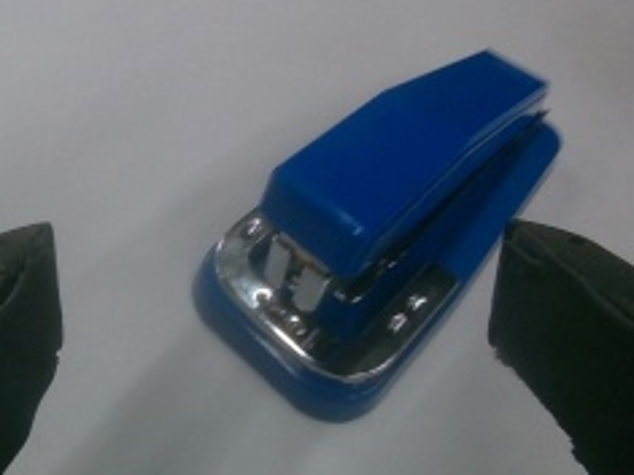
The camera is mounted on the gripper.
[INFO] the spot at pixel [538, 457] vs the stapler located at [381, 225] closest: The stapler located at [381, 225].
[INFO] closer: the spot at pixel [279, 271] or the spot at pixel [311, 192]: The spot at pixel [311, 192].
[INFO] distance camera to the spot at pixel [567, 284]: 8.5 cm.
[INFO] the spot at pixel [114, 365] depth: 14.2 cm.
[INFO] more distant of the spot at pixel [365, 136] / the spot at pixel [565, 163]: The spot at pixel [565, 163].
